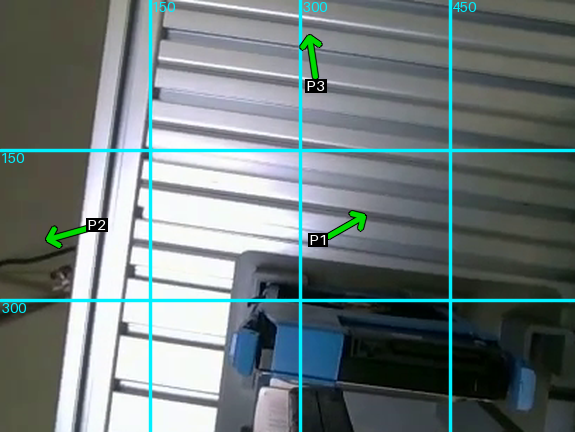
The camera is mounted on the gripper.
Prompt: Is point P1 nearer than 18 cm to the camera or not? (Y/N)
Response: N

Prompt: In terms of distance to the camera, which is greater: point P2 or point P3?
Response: The more distant is point P2.

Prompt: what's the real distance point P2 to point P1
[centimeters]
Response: That's roughly 96.2 cm.

